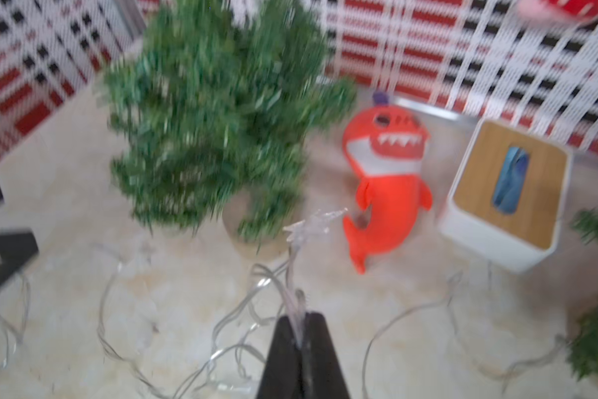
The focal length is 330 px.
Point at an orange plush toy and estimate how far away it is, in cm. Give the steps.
Pixel: (385, 137)
Edge pixels: (387, 105), (387, 250)
Size in pixels = 250 - 105 = 145 px
Actual size: about 18.5 cm
Depth = focal length * actual size / size in pixels = 330 * 18.5 / 145 = 42.1 cm
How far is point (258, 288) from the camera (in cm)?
42.2
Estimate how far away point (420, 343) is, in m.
0.385
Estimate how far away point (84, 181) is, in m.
0.528
